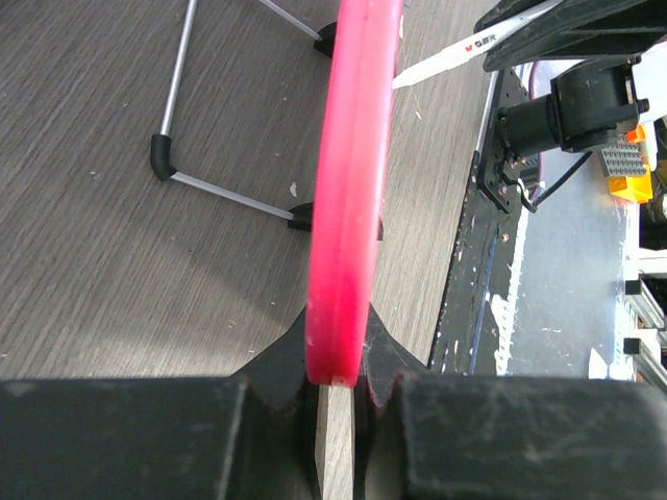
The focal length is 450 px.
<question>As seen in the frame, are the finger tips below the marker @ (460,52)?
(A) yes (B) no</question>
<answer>(A)</answer>
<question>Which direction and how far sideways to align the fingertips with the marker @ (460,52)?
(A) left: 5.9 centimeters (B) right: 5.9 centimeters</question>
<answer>(B)</answer>
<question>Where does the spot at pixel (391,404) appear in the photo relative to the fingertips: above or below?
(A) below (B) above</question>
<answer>(A)</answer>
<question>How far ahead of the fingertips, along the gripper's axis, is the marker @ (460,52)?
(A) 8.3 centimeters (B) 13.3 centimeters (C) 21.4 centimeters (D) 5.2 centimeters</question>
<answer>(B)</answer>
